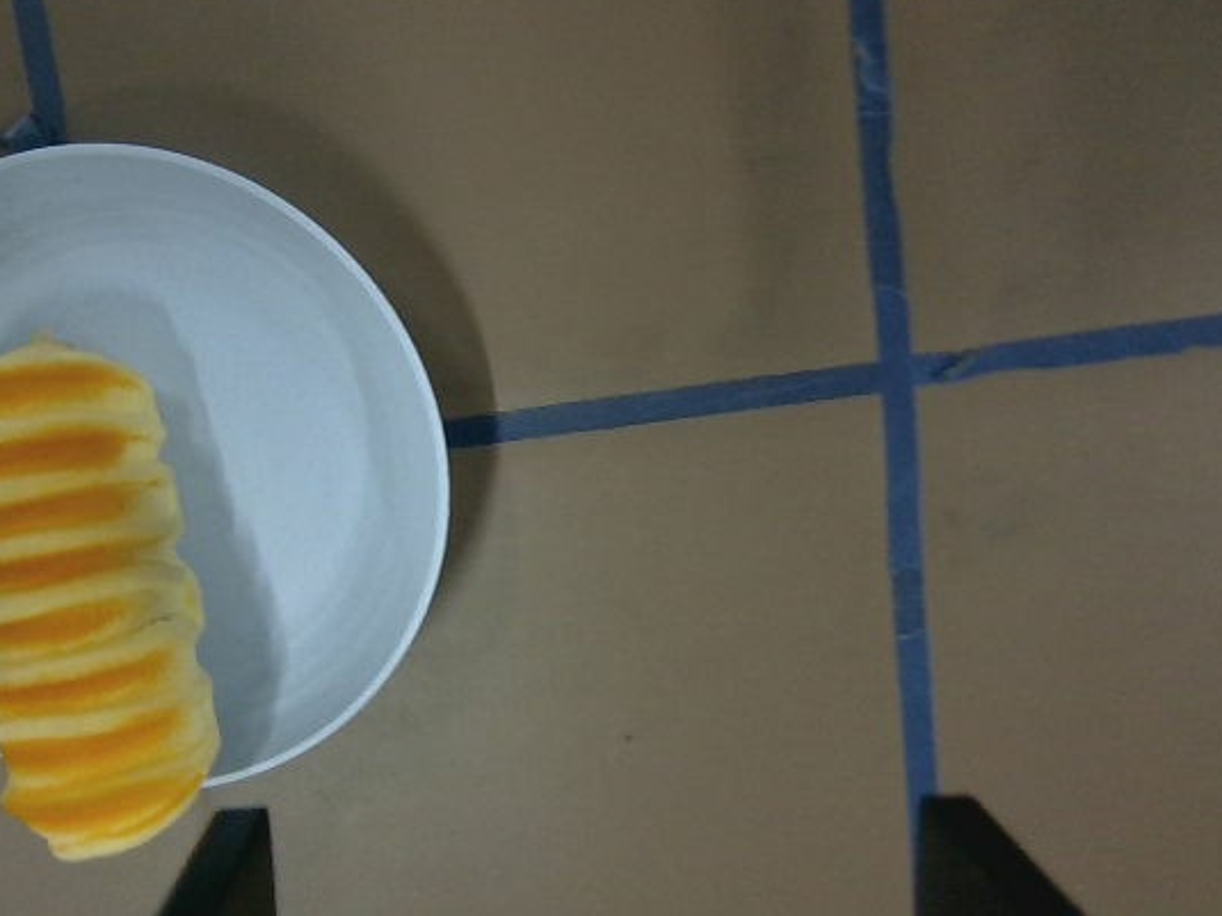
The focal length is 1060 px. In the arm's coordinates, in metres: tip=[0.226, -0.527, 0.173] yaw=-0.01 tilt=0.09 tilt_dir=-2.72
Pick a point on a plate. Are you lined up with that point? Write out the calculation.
Plate: pixel (151, 259)
Going straight down, the gripper lands at: (596, 550)
Gap right in the image: about -0.138 m
Gap up in the image: about 0.094 m
Image right, in the arm's axes = (cos(yaw), sin(yaw)) = (cos(-0.01), sin(-0.01)) = (1.000, -0.010)
Image up, in the arm's axes = (-sin(yaw), cos(yaw)) = (0.010, 1.000)
Move = gap right * image right + gap up * image up = -0.138 * (1.000, -0.010) + 0.094 * (0.010, 1.000) = (-0.137, 0.095) m
Target = tip + move = (0.226, -0.527) + (-0.137, 0.095) = (0.089, -0.432) m
Distance to move = sqrt((-0.137)^2 + 0.095^2) = 0.167 m
Lined up (within 0.02 m)? 0.167 >= 0.02, so no
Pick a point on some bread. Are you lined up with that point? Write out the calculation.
Bread: pixel (85, 613)
Going straight down, the gripper lands at: (596, 550)
Gap right in the image: about -0.145 m
Gap up in the image: about -0.006 m
Image right, in the arm's axes = (cos(yaw), sin(yaw)) = (cos(-0.01), sin(-0.01)) = (1.000, -0.010)
Image up, in the arm's axes = (-sin(yaw), cos(yaw)) = (0.010, 1.000)
Move = gap right * image right + gap up * image up = -0.145 * (1.000, -0.010) + (-0.006) * (0.010, 1.000) = (-0.145, -0.005) m
Target = tip + move = (0.226, -0.527) + (-0.145, -0.005) = (0.081, -0.532) m
Distance to move = sqrt((-0.145)^2 + (-0.005)^2) = 0.145 m
Lined up (within 0.02 m)? 0.145 >= 0.02, so no
